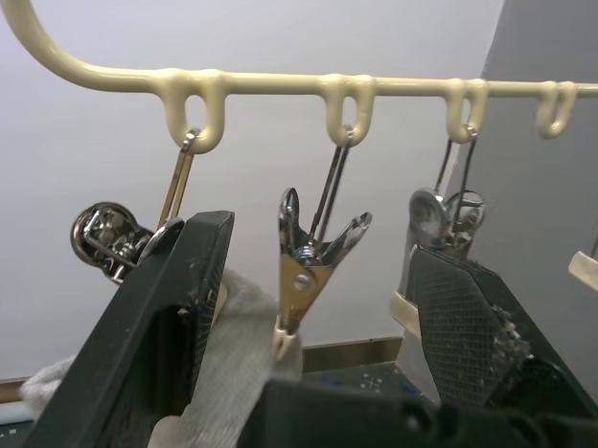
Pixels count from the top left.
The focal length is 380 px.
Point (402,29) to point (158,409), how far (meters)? 0.705m.
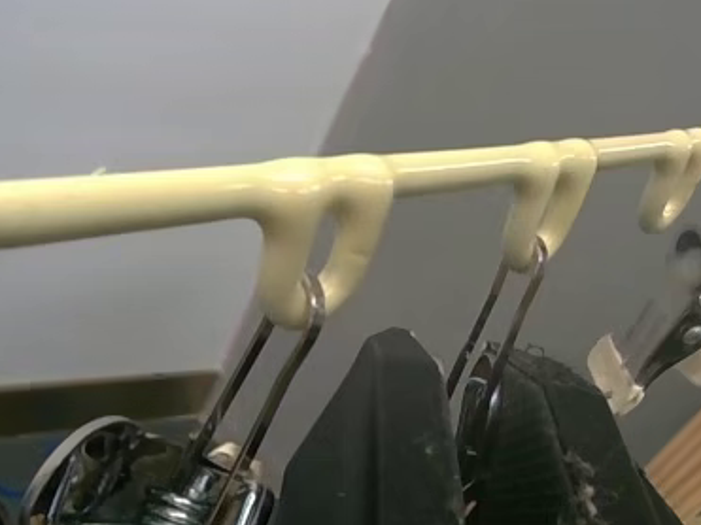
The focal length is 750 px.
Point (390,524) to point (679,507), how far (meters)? 0.513m.
